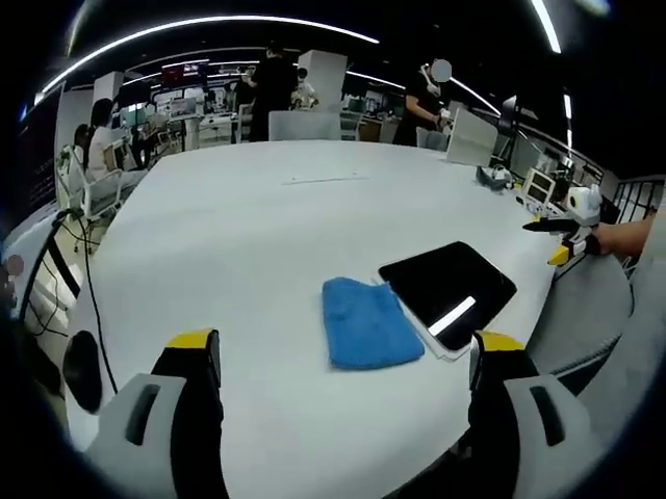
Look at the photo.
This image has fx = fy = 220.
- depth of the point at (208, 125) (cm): 220
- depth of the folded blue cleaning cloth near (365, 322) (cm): 23
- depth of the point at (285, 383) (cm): 17
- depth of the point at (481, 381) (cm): 6
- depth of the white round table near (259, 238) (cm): 34
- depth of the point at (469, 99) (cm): 379
